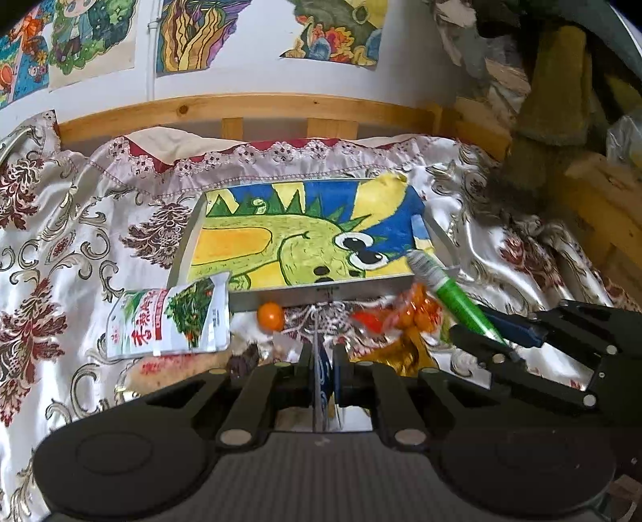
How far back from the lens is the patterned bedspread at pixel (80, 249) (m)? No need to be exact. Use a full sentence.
The camera sees the patterned bedspread at pixel (80, 249) at a depth of 0.32m.
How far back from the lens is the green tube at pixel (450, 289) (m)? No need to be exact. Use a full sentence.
The camera sees the green tube at pixel (450, 289) at a depth of 0.19m.
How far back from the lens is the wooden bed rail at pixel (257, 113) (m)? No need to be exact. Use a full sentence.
The camera sees the wooden bed rail at pixel (257, 113) at a depth of 0.56m.
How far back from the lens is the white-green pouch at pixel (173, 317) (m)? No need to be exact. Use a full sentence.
The camera sees the white-green pouch at pixel (173, 317) at a depth of 0.26m.
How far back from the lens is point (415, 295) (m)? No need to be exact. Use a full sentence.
The camera sees point (415, 295) at a depth of 0.31m.
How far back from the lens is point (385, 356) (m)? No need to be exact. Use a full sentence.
The camera sees point (385, 356) at a depth of 0.29m.
